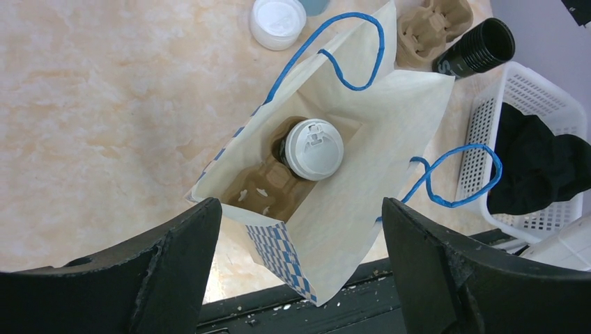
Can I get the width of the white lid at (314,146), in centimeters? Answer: 8.7
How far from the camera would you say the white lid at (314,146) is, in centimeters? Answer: 43.3
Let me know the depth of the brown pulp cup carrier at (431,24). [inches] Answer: 23.8
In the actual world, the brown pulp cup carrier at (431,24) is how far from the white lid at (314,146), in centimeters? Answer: 39.7
